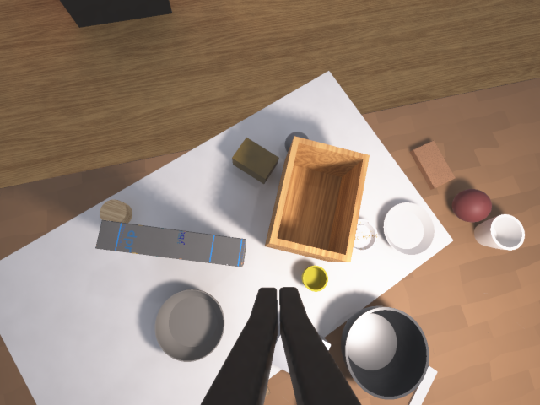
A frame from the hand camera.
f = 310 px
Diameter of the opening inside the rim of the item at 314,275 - 34 mm
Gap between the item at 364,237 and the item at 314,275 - 60 mm
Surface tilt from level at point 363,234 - 0 deg
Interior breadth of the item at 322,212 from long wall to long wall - 95 mm
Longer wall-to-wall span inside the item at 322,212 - 138 mm
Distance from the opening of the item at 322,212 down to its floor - 100 mm
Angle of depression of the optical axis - 79 deg
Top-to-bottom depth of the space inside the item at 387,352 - 60 mm
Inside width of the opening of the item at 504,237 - 49 mm
